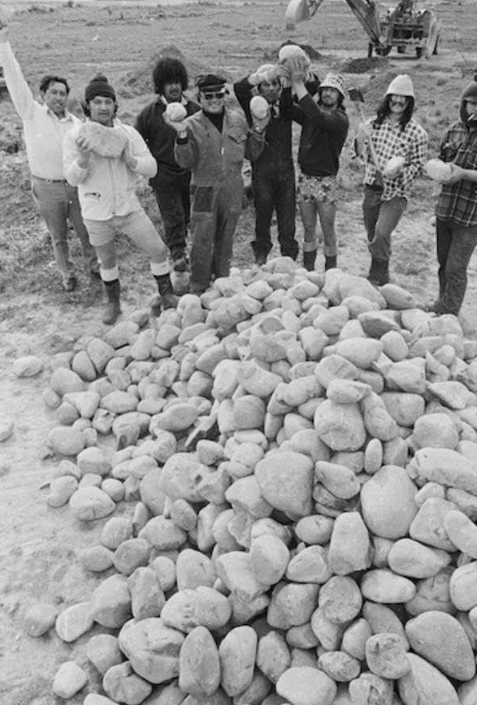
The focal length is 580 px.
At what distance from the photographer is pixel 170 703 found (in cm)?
214

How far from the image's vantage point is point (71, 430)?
341cm

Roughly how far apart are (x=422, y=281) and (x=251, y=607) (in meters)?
3.62

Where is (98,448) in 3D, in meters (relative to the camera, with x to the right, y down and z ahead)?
(-0.79, 0.54, 3.33)

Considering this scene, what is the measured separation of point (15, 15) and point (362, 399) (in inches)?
1342

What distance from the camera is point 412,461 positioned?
2.35m

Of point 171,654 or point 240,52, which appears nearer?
point 171,654

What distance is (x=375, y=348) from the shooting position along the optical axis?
2647 mm

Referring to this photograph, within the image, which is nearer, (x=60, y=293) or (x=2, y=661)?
(x=2, y=661)

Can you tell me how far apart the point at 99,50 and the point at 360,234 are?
15.5 m

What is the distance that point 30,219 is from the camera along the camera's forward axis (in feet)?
20.6

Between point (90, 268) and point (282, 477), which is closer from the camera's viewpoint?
point (282, 477)

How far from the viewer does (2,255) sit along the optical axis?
5527 millimetres

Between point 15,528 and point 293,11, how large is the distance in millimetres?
11602

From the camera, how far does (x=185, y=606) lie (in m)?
2.27

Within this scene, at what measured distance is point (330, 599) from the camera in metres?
2.13

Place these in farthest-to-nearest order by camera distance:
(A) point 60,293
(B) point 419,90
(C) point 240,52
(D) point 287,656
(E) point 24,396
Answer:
(C) point 240,52, (B) point 419,90, (A) point 60,293, (E) point 24,396, (D) point 287,656

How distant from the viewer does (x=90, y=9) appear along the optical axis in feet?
117

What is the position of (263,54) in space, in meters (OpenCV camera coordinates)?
(0.75, -8.79, 17.04)

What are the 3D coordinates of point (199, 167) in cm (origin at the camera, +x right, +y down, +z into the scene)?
(-26, -126, 396)

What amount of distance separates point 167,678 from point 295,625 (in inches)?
20.0

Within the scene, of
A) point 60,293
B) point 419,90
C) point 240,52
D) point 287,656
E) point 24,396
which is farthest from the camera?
point 240,52

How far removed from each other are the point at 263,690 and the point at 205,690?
21cm
